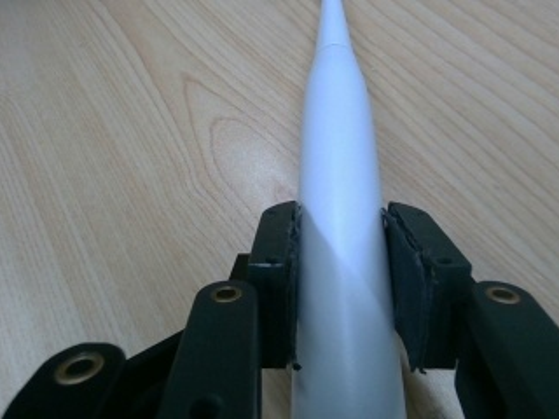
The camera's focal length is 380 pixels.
**From the camera's point of view, is point (213,91) or the toothbrush @ (338,164) farther away?
(A) point (213,91) (B) the toothbrush @ (338,164)**
(A)

**please estimate depth for point (395,269)
(A) 0.05 meters (B) 0.02 meters (C) 0.09 meters (D) 0.01 meters**
(C)

**Work out how far point (514,109) is from the camera's viewpoint.
(A) 0.14 meters (B) 0.10 meters (C) 0.07 meters (D) 0.05 meters**
(A)

**What's the depth to point (442,290)?
(A) 0.04 meters (B) 0.07 meters**
(B)

